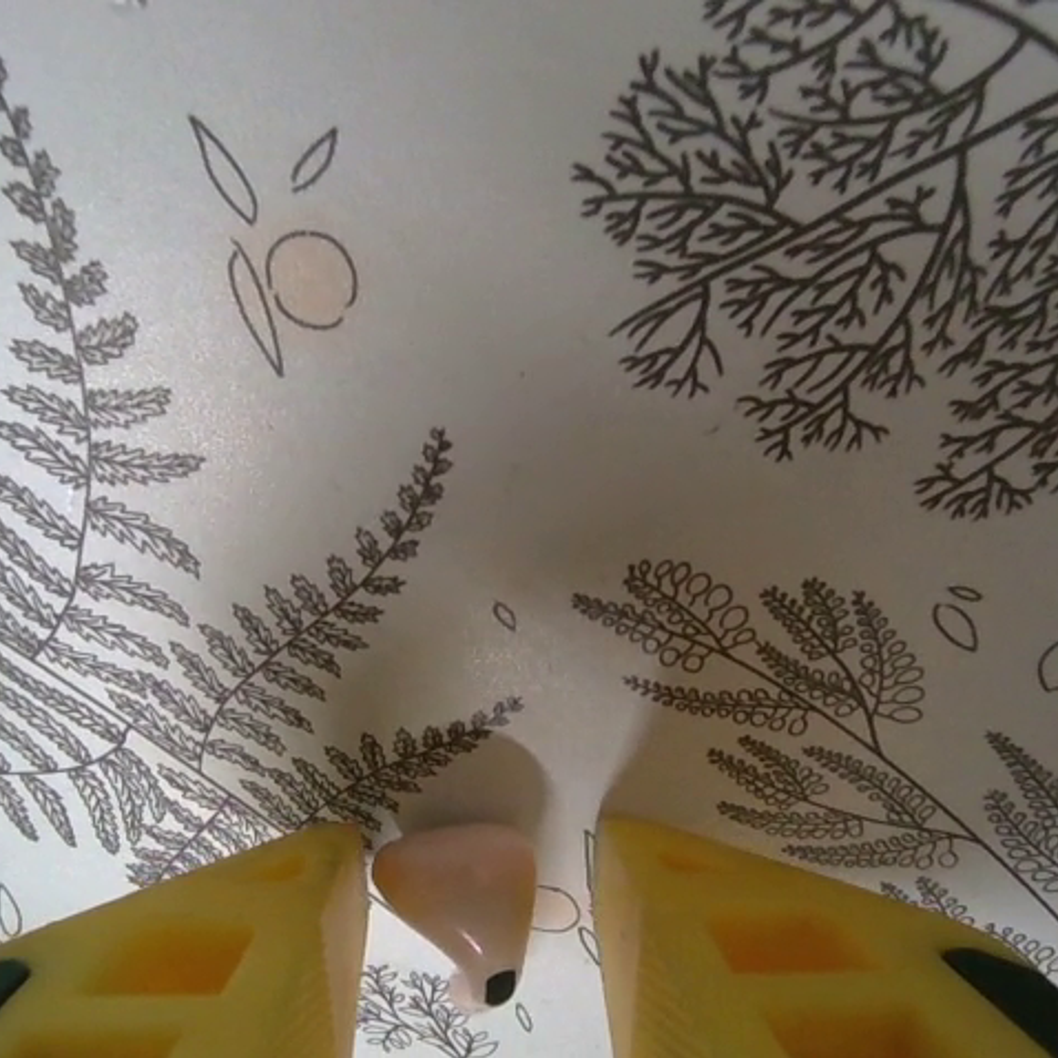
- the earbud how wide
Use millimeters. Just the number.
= 14
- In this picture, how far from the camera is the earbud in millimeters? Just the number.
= 89
